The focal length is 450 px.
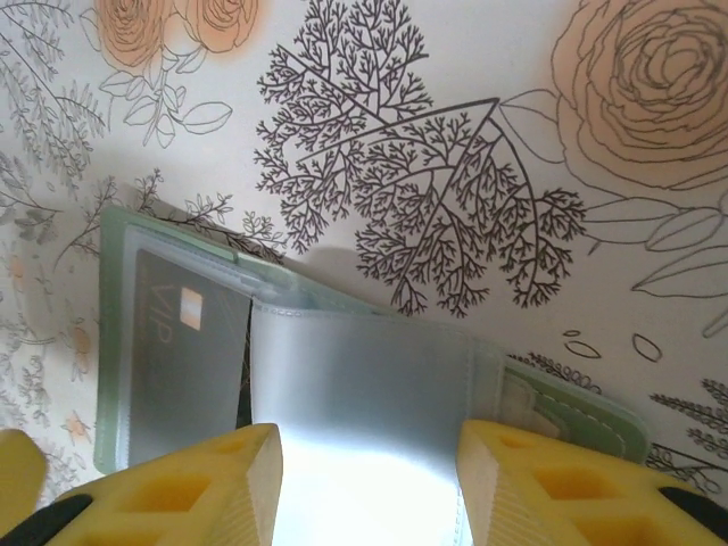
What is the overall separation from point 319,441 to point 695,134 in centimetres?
9.9

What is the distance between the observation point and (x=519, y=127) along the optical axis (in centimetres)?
8.2

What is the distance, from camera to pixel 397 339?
0.098m

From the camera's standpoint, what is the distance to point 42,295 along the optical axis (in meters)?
0.194

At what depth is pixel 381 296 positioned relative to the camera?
0.103 meters

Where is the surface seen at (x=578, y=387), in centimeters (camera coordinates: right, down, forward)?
(4.0, 2.2, 8.4)

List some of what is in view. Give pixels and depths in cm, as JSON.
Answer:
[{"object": "pocketed card", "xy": [183, 354], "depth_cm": 13.6}]

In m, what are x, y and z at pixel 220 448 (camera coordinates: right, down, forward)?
(-0.026, 0.031, 0.078)

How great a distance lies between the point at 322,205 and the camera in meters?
0.108

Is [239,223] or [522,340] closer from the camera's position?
[522,340]

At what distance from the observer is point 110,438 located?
175mm

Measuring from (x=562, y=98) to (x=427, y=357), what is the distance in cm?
5.6

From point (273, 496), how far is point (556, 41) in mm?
99

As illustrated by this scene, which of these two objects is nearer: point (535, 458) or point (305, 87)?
point (535, 458)

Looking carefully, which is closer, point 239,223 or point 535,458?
point 535,458

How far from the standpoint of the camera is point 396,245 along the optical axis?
0.326 ft

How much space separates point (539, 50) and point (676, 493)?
0.241 ft

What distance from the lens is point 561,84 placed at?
78 mm
